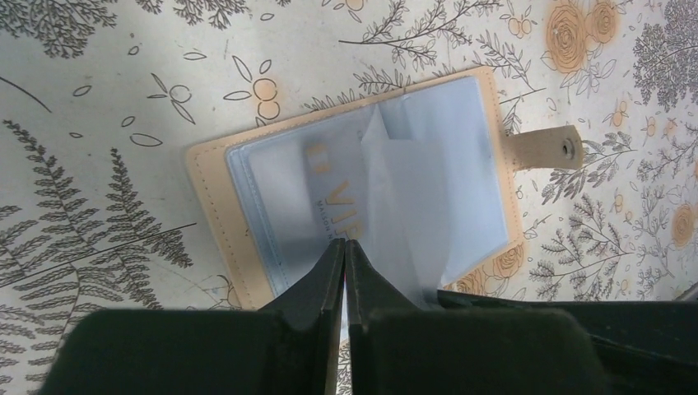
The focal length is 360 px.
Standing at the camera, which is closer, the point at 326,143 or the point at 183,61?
the point at 183,61

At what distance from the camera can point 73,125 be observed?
0.380 feet

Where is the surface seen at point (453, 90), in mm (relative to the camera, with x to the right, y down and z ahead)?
(53, -57, 183)

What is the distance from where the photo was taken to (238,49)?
136 mm

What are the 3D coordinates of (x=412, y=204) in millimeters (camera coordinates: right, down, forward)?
(31, 2, 175)

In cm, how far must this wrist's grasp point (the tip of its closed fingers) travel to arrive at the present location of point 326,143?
4.5

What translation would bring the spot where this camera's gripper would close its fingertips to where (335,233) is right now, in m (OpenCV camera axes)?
(-0.005, -0.004, 0.011)

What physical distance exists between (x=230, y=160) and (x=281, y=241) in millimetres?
39

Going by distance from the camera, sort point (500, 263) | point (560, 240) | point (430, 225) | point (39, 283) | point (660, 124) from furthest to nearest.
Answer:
point (660, 124) > point (560, 240) > point (500, 263) > point (430, 225) > point (39, 283)

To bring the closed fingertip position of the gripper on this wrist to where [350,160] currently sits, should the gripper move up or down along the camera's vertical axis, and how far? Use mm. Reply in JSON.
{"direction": "up", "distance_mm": 37}

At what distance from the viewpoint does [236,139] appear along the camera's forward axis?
139mm

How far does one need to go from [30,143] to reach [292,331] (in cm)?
12.4

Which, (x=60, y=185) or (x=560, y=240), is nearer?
(x=60, y=185)

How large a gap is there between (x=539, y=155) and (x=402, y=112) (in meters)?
0.08

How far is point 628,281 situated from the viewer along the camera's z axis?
0.28 metres

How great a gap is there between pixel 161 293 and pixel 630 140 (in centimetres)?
32.1

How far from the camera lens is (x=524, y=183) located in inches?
8.47

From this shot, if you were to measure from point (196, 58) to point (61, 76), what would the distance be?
42 millimetres

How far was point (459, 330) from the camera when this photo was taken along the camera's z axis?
32 mm

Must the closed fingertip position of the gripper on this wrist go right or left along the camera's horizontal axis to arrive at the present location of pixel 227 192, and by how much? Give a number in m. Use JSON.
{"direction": "left", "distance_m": 0.046}

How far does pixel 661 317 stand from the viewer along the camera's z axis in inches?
3.47

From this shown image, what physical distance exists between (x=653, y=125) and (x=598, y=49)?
3.56 inches

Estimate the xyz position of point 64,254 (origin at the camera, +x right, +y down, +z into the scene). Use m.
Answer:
(-0.096, 0.018, 0.117)

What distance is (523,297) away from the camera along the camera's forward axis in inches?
8.80

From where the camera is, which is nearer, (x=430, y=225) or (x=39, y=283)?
(x=39, y=283)

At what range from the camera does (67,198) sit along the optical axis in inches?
4.59

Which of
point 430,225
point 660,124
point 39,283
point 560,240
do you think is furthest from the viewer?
point 660,124
